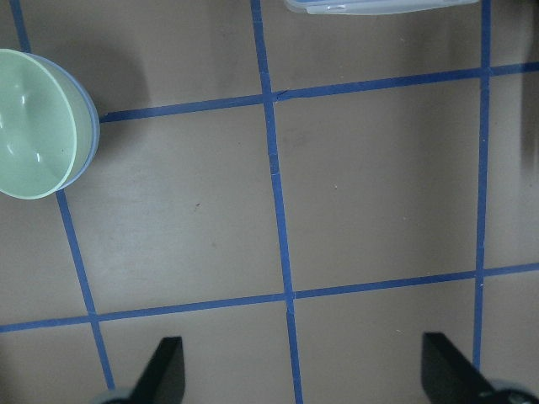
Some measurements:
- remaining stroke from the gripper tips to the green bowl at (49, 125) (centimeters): 27.0
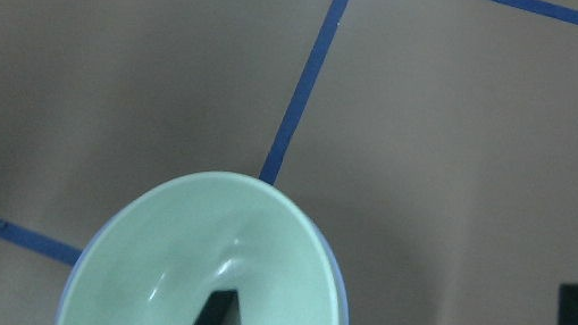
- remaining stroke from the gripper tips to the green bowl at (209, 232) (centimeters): 12.0
